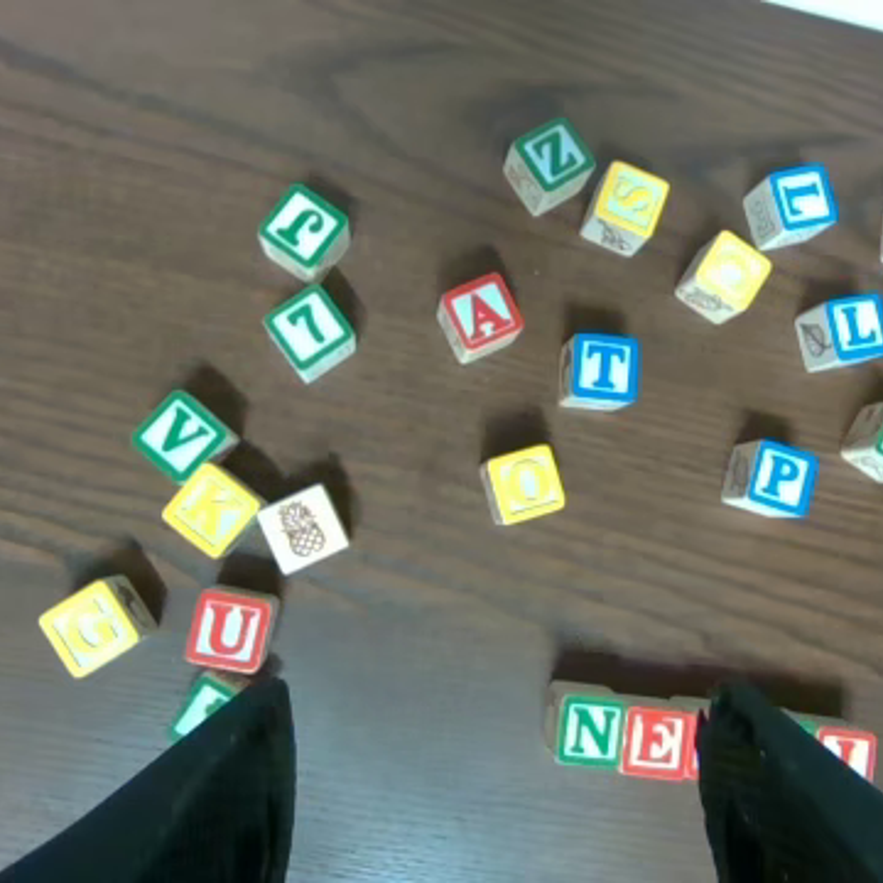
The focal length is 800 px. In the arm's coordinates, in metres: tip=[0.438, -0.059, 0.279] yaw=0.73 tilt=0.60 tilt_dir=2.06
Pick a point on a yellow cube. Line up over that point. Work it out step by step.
Yellow cube: pixel (209, 513)
Going straight down, the gripper lands at: (390, 589)
Gap right in the image ~ -0.078 m
Gap up in the image ~ 0.033 m
Image right, in the arm's axes = (cos(yaw), sin(yaw)) = (cos(0.73), sin(0.73)) = (0.745, 0.667)
Image up, in the arm's axes = (-sin(yaw), cos(yaw)) = (-0.667, 0.745)
Move = gap right * image right + gap up * image up = -0.078 * (0.745, 0.667) + 0.033 * (-0.667, 0.745) = (-0.080, -0.027) m
Target = tip + move = (0.438, -0.059) + (-0.080, -0.027) = (0.358, -0.086) m
Distance to move = sqrt((-0.080)**2 + (-0.027)**2) = 0.084 m
Lined up to begin with (within 0.02 m)? 0.084 >= 0.02, so no
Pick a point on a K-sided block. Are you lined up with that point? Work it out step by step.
K-sided block: pixel (302, 234)
Going straight down, the gripper lands at: (390, 589)
Gap right in the image ~ -0.043 m
Gap up in the image ~ 0.157 m
Image right, in the arm's axes = (cos(yaw), sin(yaw)) = (cos(0.73), sin(0.73)) = (0.745, 0.667)
Image up, in the arm's axes = (-sin(yaw), cos(yaw)) = (-0.667, 0.745)
Move = gap right * image right + gap up * image up = -0.043 * (0.745, 0.667) + 0.157 * (-0.667, 0.745) = (-0.137, 0.088) m
Target = tip + move = (0.438, -0.059) + (-0.137, 0.088) = (0.301, 0.029) m
Distance to move = sqrt((-0.137)**2 + 0.088**2) = 0.163 m
Lined up (within 0.02 m)? 0.163 >= 0.02, so no
